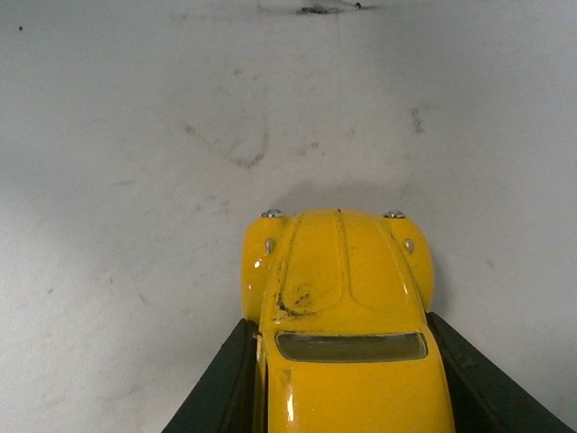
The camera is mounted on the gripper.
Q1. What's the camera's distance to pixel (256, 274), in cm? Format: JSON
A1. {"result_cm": 9.4}

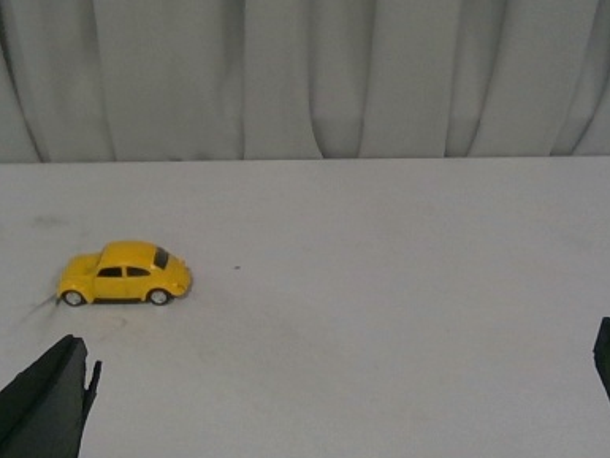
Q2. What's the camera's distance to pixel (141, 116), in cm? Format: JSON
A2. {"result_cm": 64.0}

